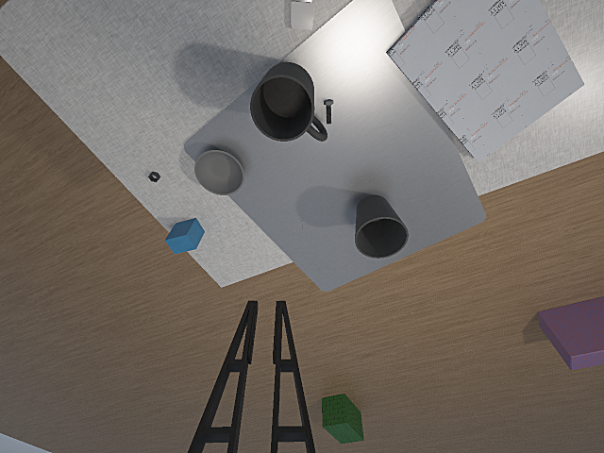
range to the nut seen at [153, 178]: 53.2 cm
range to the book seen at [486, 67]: 40.0 cm
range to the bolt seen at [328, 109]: 44.4 cm
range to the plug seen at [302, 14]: 38.0 cm
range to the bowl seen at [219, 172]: 51.7 cm
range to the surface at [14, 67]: 43.6 cm
